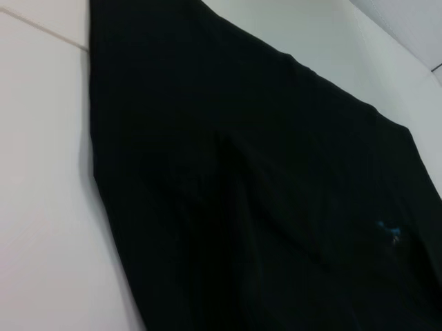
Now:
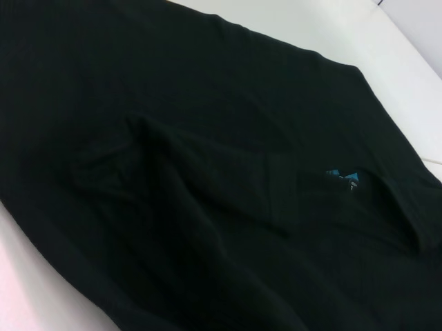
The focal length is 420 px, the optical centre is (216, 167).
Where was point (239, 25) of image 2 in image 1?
[308, 68]
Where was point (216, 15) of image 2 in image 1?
[290, 55]
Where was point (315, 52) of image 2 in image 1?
[373, 106]
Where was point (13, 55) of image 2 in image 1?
[125, 60]
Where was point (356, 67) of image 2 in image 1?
[408, 129]
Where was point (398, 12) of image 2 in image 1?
out of view
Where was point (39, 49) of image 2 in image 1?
[145, 59]
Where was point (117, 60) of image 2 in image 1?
[204, 81]
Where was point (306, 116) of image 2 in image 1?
[358, 166]
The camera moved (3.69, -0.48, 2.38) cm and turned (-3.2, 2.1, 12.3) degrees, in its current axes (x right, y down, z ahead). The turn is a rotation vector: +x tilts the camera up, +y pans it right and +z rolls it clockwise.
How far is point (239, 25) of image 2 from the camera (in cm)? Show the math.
Same point in image 1: (308, 68)
Lens distortion: small
Corrected for the turn = (308, 68) rotated by (3.2, -2.1, -12.3) degrees = (268, 28)
Disparity in x = 268 − 239 = 29 px
Pixels from centre = 268 − 216 = 52 px
Depth = (focal length × move right − pixels from centre × move ahead) / disparity = (420 × 3.69 − 52 × 2.38) / 29 = (1549.8 − 123.76) / 29 = 1426.04 / 29 = 49.2 cm
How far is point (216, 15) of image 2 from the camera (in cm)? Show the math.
Same point in image 1: (290, 55)
Lens distortion: small
Corrected for the turn = (290, 55) rotated by (3.2, -2.1, -12.3) degrees = (247, 18)
Disparity in x = 247 − 216 = 31 px
Pixels from centre = 247 − 216 = 31 px
Depth = (focal length × move right − pixels from centre × move ahead) / disparity = (420 × 3.69 − 31 × 2.38) / 31 = (1549.8 − 73.78) / 31 = 1476.02 / 31 = 47.6 cm
